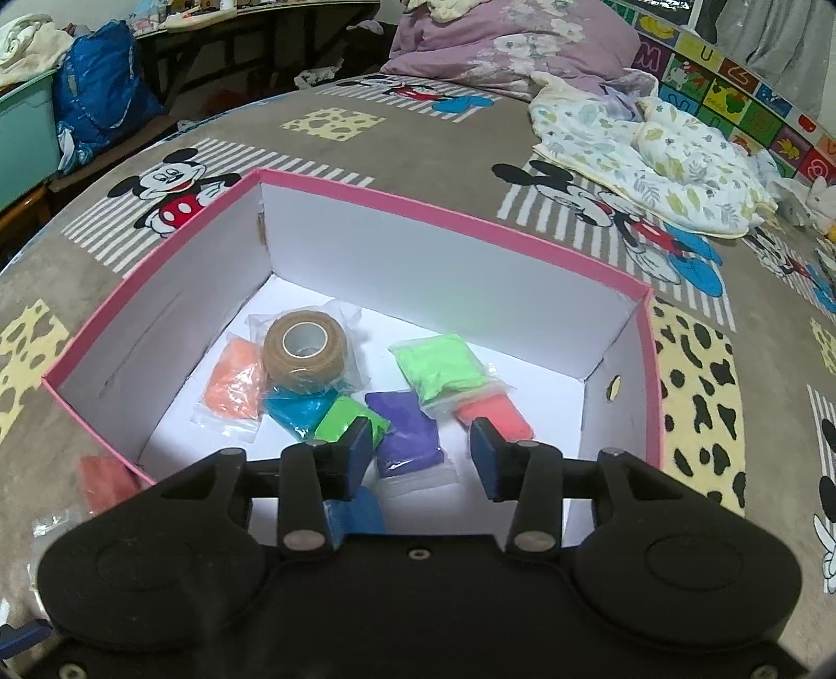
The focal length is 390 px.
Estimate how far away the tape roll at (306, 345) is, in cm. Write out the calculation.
Actual size ≈ 5.2 cm
Opposite edges: (299, 393), (309, 311)
Size in the image = √((309 - 299)² + (393 - 311)²) = 83 px
Depth = focal length · actual size / size in the image = 390 · 5.2 / 83 = 24.4 cm
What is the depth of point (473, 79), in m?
0.832
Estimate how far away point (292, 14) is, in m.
1.308
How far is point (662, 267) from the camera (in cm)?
42.3
